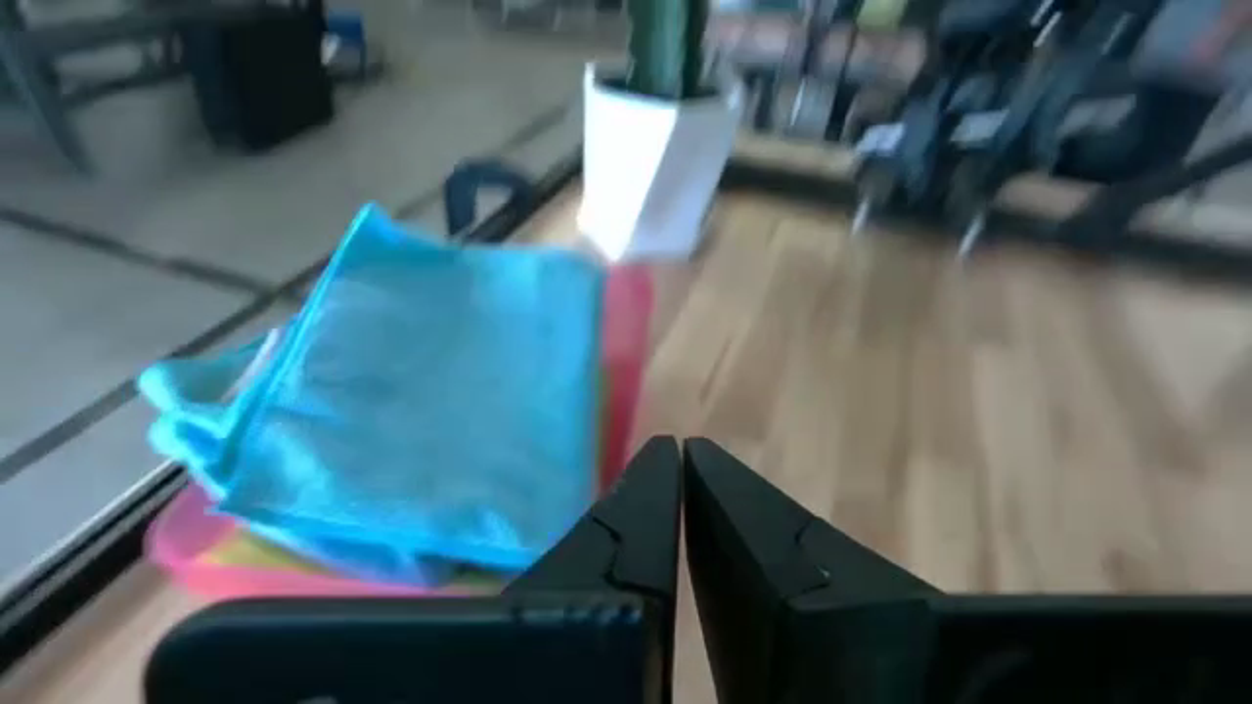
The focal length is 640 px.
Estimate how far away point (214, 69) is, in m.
2.62
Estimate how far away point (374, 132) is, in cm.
315.2
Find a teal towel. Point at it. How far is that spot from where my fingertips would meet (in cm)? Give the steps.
Where the fingertips would meet: at (689, 468), depth ≈ 11.0 cm
Teal towel: at (423, 399), depth ≈ 27.3 cm
Forward = object depth - fingertip depth = 27.3 - 11.0 = 16.3 cm
Right of the fingertips ≈ -10.0 cm
Down from the fingertips ≈ -0.1 cm
Total distance = √(forward² + right² + down²) = √(16.3² + (-10.0)² + (-0.1)²) = 19.1 cm
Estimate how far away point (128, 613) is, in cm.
28.5
